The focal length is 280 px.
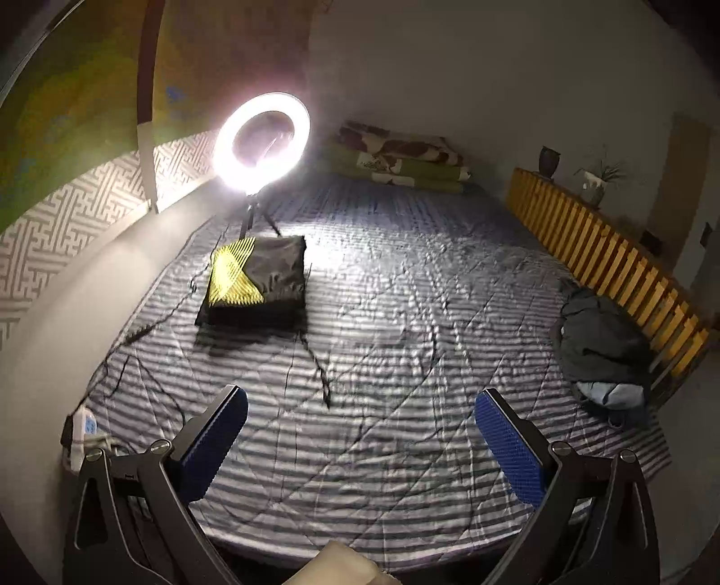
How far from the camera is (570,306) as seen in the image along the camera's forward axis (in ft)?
2.211

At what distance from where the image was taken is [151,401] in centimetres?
40.6

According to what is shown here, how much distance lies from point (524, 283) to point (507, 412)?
0.966 metres

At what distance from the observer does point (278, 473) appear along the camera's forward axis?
36.8 centimetres

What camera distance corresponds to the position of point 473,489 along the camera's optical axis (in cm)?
36.5

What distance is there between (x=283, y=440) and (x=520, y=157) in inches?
82.67

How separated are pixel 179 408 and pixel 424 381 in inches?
18.95

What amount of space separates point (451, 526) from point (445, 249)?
0.899 meters

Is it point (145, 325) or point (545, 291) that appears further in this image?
point (545, 291)

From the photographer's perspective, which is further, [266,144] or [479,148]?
[479,148]

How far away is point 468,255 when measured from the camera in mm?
992

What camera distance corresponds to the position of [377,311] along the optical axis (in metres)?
0.685

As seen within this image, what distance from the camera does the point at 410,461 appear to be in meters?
0.409

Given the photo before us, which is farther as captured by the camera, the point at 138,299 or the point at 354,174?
the point at 354,174

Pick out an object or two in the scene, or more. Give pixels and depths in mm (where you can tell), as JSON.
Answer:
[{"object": "striped bed", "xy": [405, 360], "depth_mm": 575}, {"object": "ring light", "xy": [262, 137]}]

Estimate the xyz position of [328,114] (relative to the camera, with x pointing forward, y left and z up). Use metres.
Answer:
(1.537, 0.220, 1.294)

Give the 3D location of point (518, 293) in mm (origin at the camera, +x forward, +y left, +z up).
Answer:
(830, -529, 45)

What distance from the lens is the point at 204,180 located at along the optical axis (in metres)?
0.760
